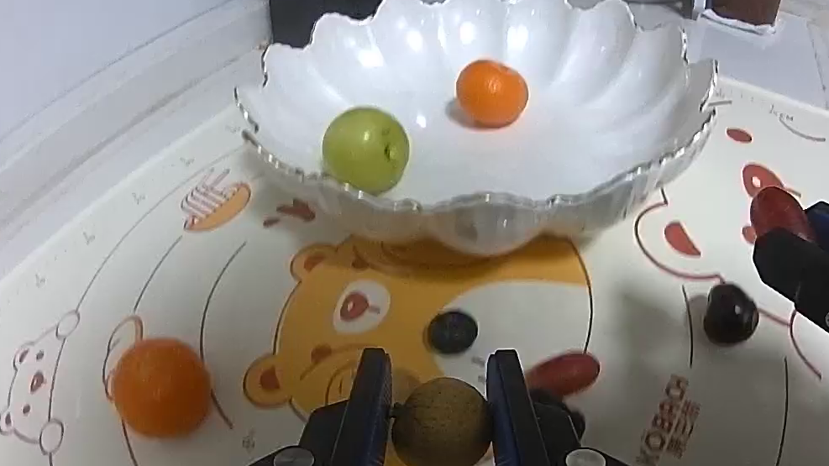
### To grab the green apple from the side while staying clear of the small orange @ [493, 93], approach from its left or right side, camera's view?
left

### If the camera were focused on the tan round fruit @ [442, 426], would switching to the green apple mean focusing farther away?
yes

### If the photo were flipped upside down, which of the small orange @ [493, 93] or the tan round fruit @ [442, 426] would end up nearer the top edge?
the tan round fruit

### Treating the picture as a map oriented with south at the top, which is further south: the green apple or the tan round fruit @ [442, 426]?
the green apple

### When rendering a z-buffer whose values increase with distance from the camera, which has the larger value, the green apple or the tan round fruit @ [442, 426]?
the green apple

